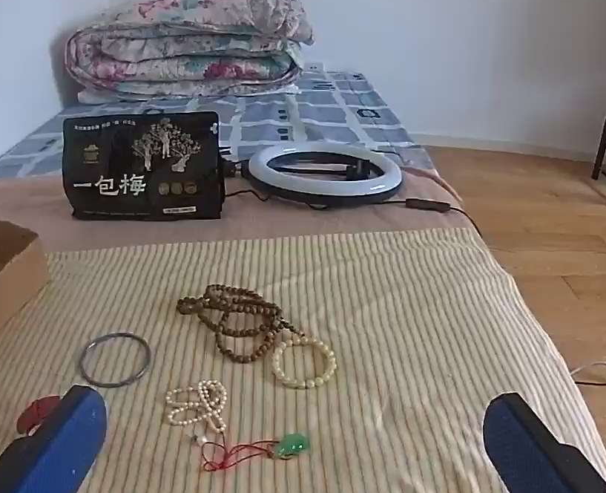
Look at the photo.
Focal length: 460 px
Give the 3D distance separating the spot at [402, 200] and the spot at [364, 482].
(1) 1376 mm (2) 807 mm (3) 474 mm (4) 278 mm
3

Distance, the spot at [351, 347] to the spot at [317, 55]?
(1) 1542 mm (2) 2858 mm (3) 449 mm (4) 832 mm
1

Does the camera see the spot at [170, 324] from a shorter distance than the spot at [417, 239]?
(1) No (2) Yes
2

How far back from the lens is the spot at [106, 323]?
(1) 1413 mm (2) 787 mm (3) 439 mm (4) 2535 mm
3

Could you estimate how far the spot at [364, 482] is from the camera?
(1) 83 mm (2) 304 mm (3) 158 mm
2

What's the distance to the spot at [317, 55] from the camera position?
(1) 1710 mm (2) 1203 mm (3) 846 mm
1

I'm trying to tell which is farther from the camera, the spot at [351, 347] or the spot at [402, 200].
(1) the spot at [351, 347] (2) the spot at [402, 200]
2

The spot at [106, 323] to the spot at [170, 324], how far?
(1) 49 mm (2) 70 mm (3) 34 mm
2

